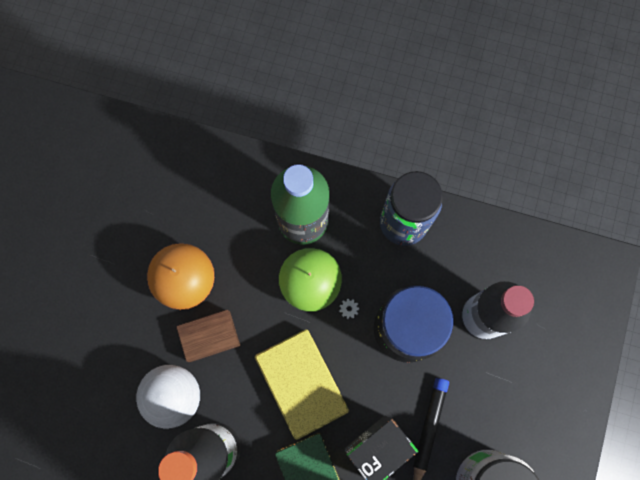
From the bottle seen at (x=301, y=204), how far is the marker seen at (x=430, y=428) in centimeters? Tell me briefly.
Answer:
About 30.8 cm, straight-line.
Check: the ball seen at (x=168, y=396) nearer than 200 cm to camera? True or false?
Answer:
True
Compute the depth of the bottle seen at (x=301, y=204) in camera coordinates. [centimeters] Tell me briefly.
Answer:
Roughly 74.5 cm from the viewpoint.
From this vantage point, how far off is the jar seen at (x=413, y=324) in centimeters? Tell me briefly.
Answer:
75.9 cm or so.
